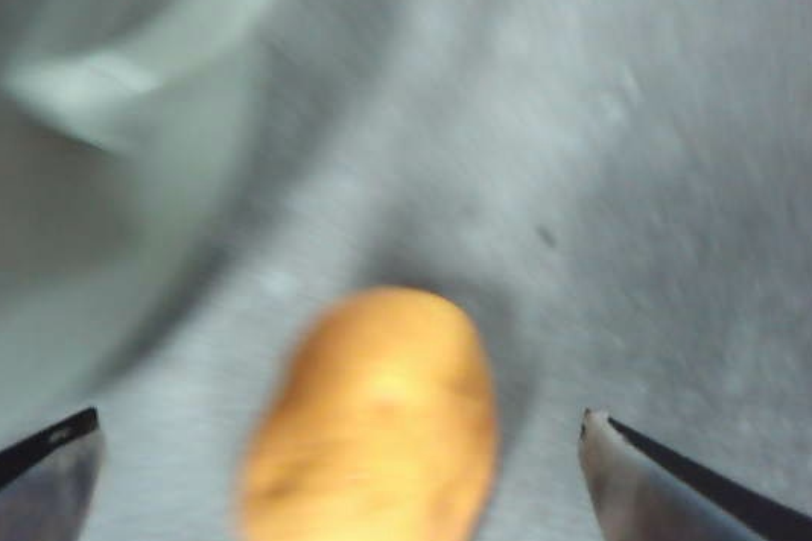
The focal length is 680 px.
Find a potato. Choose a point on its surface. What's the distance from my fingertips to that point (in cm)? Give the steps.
Where the fingertips would meet: pixel (344, 426), depth ≈ 13.4 cm
Potato: pixel (368, 470), depth ≈ 16.1 cm
Forward = object depth − fingertip depth = 16.1 − 13.4 = 2.7 cm
Right of the fingertips ≈ 0.6 cm
Down from the fingertips ≈ 1.5 cm
Straight-line distance = √(forward² + right² + down²) = √(2.7² + 0.6² + 1.5²) = 3.1 cm
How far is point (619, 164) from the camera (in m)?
0.22
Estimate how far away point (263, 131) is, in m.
0.24
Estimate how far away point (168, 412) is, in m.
0.23
